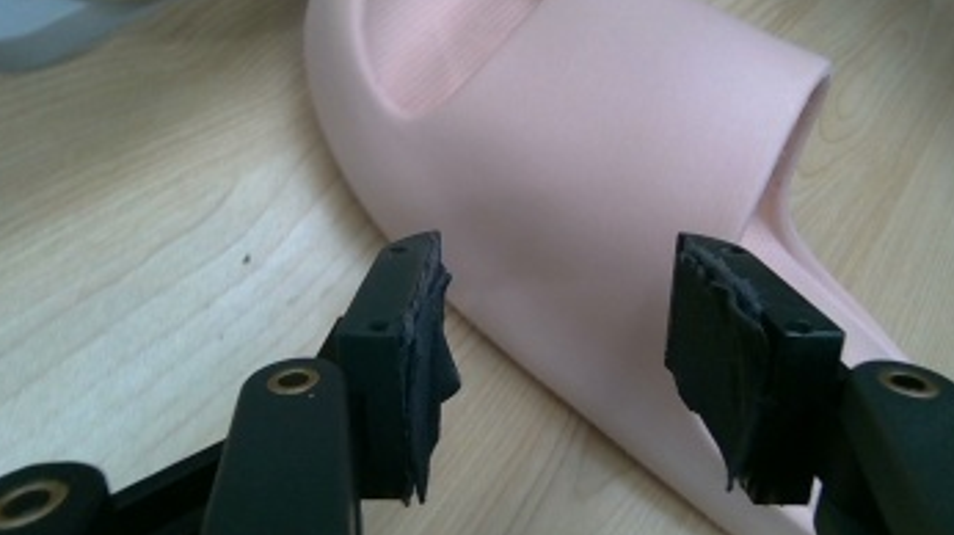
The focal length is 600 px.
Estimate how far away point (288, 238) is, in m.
0.166
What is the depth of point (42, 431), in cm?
13.1
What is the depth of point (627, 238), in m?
0.136
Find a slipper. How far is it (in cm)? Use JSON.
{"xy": [566, 117], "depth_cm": 14.2}
